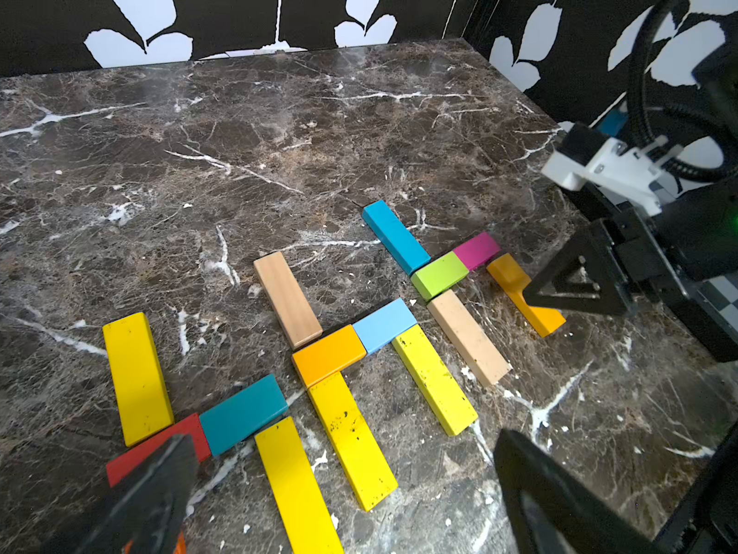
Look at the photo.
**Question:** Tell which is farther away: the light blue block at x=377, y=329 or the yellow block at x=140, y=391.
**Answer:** the light blue block

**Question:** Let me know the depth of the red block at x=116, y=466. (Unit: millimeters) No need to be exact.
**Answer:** 205 mm

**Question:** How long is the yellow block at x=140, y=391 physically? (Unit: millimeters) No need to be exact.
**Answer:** 89 mm

